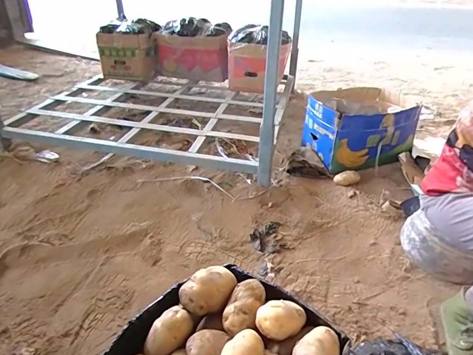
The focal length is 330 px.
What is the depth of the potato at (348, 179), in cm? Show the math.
Edge pixels: (333, 181), (359, 175)
Physical size ≈ 11.7 cm
Size in pixels = √((359 − 333)² + (181 − 175)²) = 27 px
Distance = focal length × physical size / size in pixels = 330 × 11.7 / 27 = 143.0 cm
